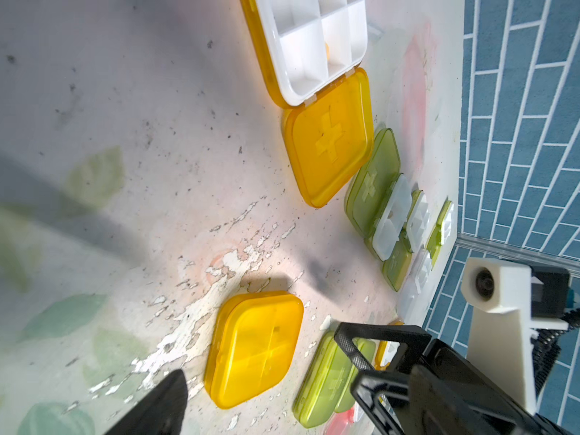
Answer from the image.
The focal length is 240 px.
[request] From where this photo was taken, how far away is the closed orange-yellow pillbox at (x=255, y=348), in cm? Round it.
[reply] 16
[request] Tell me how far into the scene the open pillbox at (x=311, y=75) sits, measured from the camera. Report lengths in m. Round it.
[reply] 0.16
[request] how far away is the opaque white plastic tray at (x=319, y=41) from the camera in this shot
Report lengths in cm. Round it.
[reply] 15
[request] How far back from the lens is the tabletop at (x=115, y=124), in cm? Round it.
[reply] 10
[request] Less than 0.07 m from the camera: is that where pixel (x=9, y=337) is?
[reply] No.
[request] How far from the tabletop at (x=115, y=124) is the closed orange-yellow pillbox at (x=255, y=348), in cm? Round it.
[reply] 14
